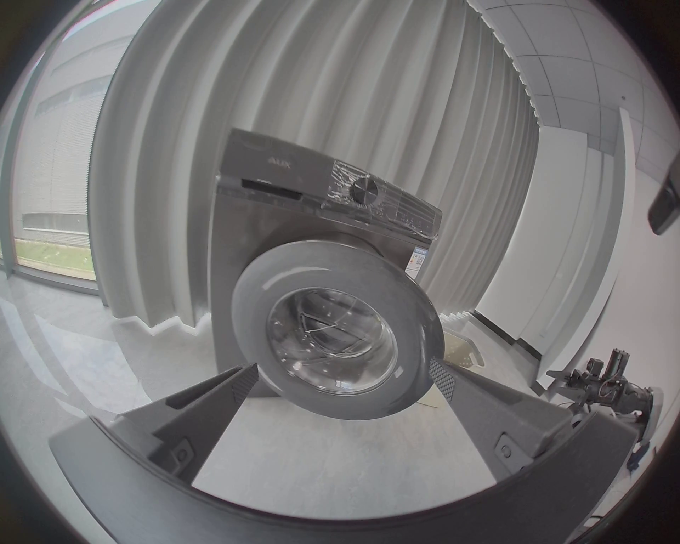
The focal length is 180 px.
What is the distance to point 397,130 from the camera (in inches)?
28.67

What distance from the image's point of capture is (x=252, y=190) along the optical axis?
0.31 m

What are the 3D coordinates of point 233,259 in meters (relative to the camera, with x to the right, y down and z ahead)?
(-0.224, -0.024, 0.357)

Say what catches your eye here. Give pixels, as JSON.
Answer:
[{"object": "door", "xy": [333, 332]}]

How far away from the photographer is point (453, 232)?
1213 millimetres

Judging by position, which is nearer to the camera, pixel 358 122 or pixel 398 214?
pixel 398 214

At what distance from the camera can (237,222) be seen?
1.070 ft

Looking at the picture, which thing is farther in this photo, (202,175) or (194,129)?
(202,175)

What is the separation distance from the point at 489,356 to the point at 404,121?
2056 millimetres

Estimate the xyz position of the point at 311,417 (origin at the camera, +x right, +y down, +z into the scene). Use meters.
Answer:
(-0.107, 0.581, 0.605)

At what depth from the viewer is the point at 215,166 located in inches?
22.63

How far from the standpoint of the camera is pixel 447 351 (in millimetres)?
898

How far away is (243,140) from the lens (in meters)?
0.26

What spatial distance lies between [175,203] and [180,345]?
63.2 cm

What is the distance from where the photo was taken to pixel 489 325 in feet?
6.55

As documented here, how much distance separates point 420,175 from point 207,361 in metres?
1.39

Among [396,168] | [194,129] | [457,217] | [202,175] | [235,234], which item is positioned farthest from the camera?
[457,217]

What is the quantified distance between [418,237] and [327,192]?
298 millimetres
